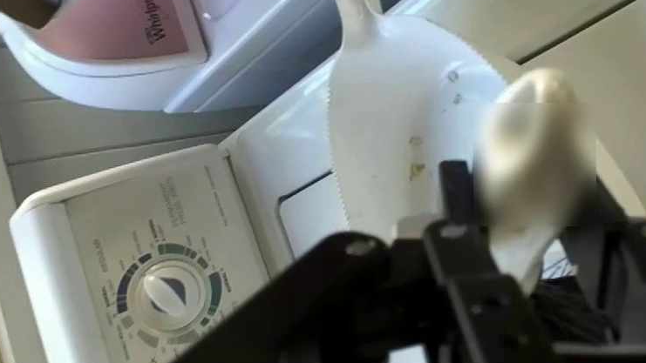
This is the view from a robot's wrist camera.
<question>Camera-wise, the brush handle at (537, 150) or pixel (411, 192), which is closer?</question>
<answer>brush handle at (537, 150)</answer>
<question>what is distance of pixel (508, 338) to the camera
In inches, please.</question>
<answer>3.5</answer>
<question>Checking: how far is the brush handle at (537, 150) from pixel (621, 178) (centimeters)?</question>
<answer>24.1</answer>
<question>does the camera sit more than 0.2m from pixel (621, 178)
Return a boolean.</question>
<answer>True</answer>
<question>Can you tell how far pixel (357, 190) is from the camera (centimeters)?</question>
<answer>46.1</answer>
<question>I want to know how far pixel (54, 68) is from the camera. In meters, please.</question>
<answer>0.667</answer>
